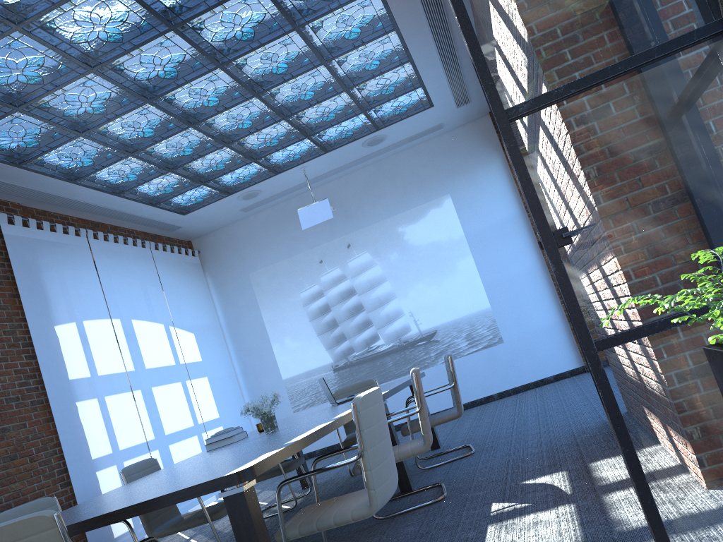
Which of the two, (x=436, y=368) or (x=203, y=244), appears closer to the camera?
(x=436, y=368)

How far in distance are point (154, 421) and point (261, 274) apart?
321cm

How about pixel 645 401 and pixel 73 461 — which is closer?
pixel 645 401

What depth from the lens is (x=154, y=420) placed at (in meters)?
7.73

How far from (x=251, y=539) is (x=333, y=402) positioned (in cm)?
319

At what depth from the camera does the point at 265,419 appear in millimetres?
4745

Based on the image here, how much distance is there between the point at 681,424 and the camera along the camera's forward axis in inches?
78.1

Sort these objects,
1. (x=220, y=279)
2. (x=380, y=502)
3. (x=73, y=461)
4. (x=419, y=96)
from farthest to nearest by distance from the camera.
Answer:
(x=220, y=279)
(x=419, y=96)
(x=73, y=461)
(x=380, y=502)

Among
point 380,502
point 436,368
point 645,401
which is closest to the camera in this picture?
point 645,401

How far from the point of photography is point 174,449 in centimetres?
788

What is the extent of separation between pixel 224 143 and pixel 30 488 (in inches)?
161

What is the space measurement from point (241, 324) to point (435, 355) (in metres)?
3.19

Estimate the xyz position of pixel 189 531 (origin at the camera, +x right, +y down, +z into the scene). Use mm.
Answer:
(-1865, 2552, 6788)

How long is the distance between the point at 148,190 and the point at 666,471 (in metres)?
7.12

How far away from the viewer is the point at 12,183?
6.42m

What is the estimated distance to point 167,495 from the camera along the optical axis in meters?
2.58

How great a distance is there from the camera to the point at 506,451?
17.3ft

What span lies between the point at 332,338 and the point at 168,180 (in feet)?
11.5

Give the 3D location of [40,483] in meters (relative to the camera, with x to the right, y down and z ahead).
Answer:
(-3.02, 1.76, 5.89)

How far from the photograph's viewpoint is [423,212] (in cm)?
947

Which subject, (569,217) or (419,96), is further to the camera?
(419,96)

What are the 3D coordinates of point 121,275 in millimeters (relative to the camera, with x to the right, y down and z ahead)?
(-3118, -265, 8138)

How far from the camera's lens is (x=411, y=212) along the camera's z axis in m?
9.52
